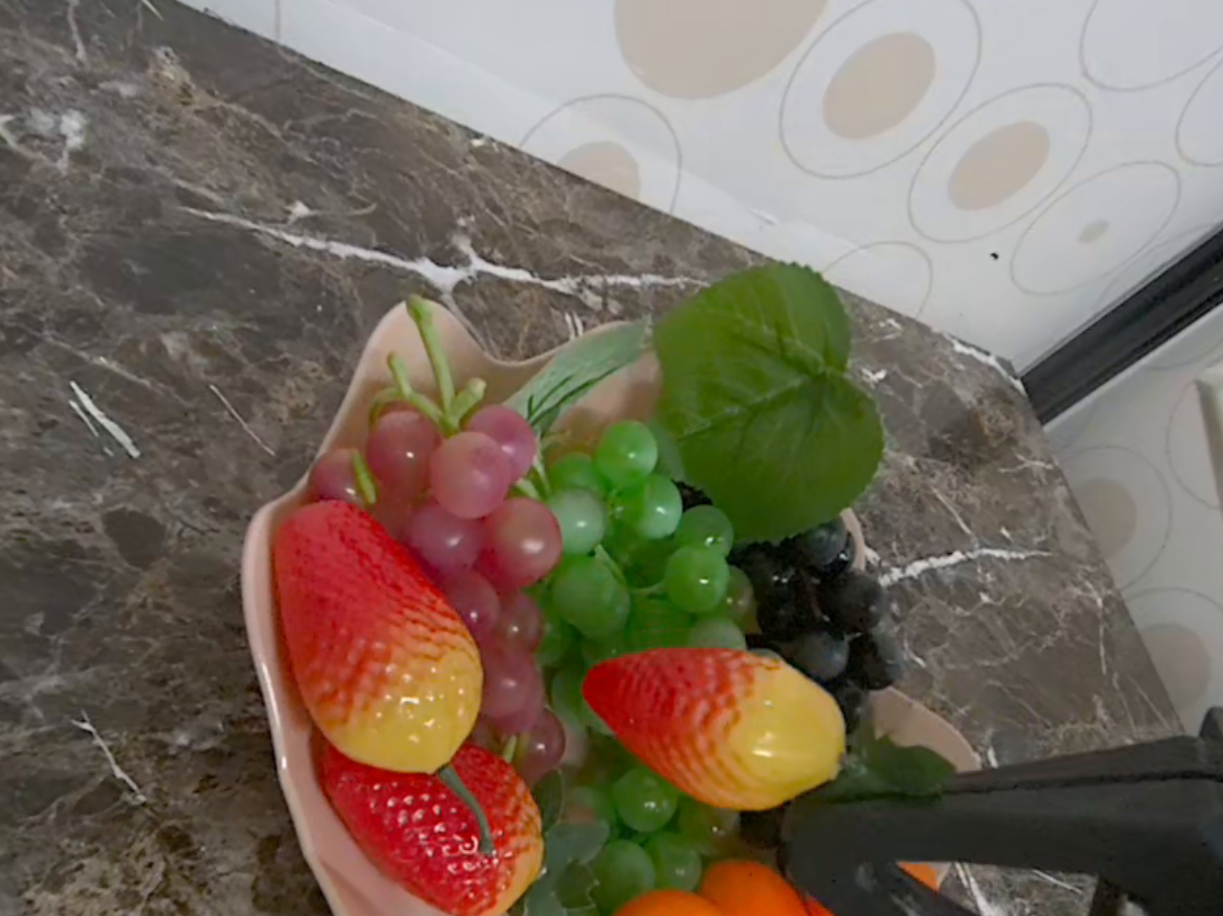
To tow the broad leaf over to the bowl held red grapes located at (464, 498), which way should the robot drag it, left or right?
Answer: Left
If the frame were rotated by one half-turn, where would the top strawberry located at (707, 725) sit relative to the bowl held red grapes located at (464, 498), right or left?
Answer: Left
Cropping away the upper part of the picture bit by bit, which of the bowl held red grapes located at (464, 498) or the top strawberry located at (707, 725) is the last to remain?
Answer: The top strawberry
